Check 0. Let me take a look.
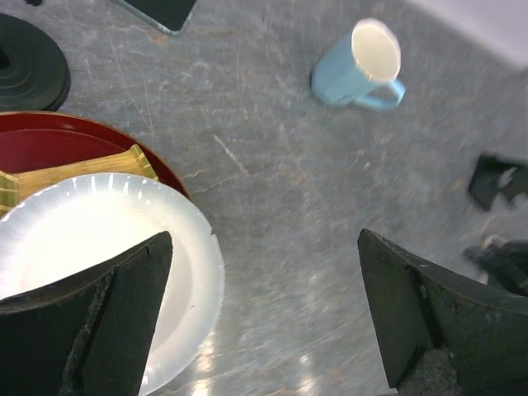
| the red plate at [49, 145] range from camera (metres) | 0.331 |
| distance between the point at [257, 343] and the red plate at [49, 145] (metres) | 0.329 |
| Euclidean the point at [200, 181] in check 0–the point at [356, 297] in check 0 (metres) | 0.288 |
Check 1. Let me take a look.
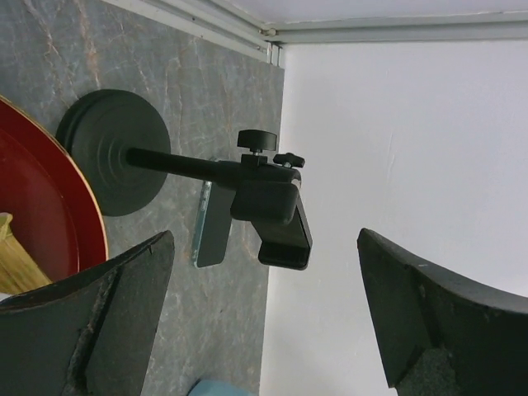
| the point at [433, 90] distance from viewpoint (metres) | 0.516 |
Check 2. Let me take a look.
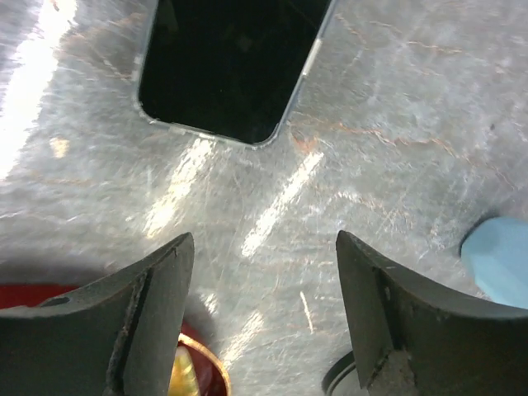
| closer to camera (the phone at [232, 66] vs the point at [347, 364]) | phone at [232, 66] |
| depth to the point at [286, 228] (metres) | 0.224 |
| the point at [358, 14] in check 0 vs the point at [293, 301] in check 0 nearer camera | point at [293, 301] in check 0 |
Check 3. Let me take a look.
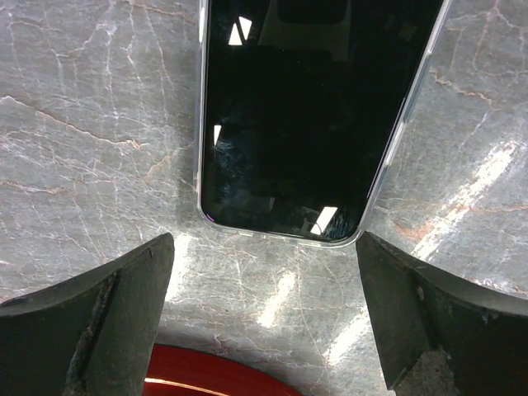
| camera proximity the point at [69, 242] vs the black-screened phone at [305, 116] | black-screened phone at [305, 116] |
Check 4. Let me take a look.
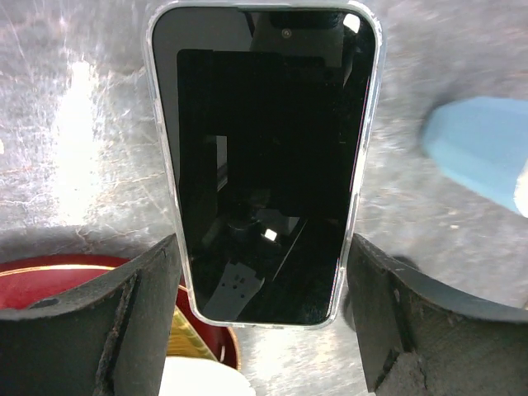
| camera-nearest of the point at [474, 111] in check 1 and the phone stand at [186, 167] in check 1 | phone stand at [186, 167] in check 1 |
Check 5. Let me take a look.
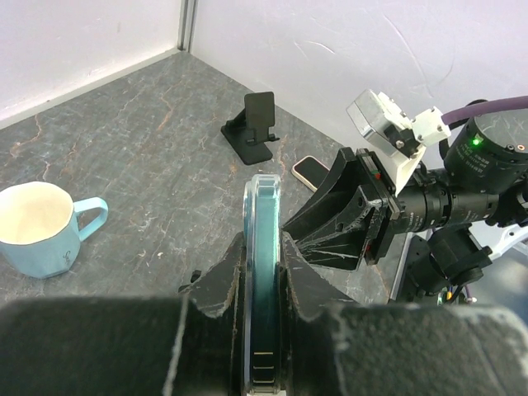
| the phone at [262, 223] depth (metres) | 0.109 |
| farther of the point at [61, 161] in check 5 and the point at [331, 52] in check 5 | point at [331, 52] in check 5 |
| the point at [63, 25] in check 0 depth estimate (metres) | 0.354 |
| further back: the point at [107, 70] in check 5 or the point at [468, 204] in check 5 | point at [107, 70] in check 5 |
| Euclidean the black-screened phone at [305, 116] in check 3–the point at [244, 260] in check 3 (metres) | 0.084 |
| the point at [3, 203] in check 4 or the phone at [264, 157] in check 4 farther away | point at [3, 203] in check 4 |
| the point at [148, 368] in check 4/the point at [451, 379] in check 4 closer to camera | point at [451, 379] in check 4 |
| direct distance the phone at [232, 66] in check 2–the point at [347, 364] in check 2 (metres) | 0.339 |
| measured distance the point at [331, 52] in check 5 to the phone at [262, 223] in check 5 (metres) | 0.721 |
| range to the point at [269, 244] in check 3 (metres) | 0.161 |
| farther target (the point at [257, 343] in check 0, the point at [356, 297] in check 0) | point at [356, 297] in check 0 |
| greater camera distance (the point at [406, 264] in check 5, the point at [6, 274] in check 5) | point at [406, 264] in check 5 |
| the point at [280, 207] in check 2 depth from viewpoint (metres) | 0.211 |
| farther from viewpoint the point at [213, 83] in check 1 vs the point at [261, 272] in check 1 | point at [261, 272] in check 1 |
